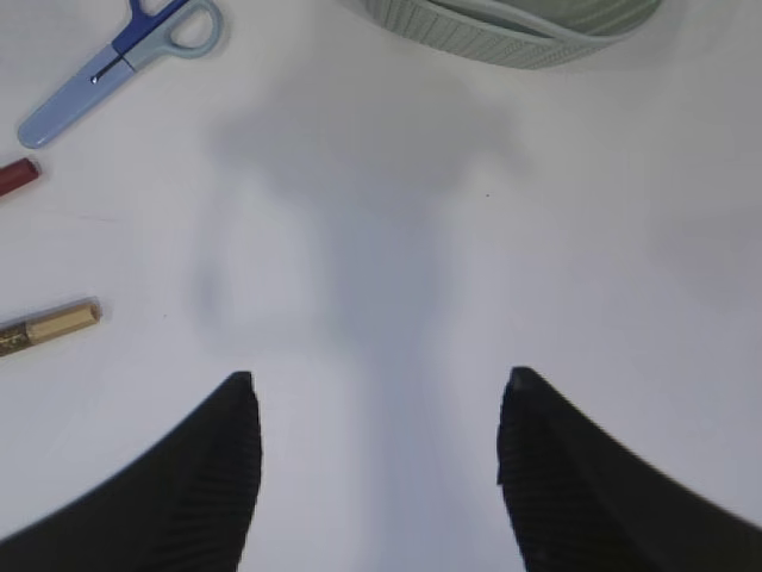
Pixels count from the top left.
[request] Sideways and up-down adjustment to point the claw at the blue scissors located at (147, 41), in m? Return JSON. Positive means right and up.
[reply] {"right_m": -0.117, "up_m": 0.052}
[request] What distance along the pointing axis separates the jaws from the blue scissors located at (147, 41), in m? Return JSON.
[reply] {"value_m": 0.234}
